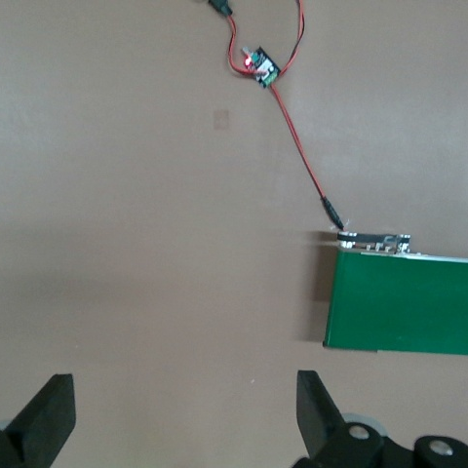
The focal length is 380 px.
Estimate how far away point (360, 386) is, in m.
0.661
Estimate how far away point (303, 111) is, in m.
0.578
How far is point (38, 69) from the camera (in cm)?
55.4
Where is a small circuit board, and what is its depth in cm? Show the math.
Location: (257, 60)
Opposite edges: (247, 48), (273, 81)
Span in pixels = √((273 - 247)² + (81 - 48)²) = 42 px
Real span ≈ 6.2 cm
Distance = focal length × real span / span in pixels = 380 × 6.2 / 42 = 56.1 cm
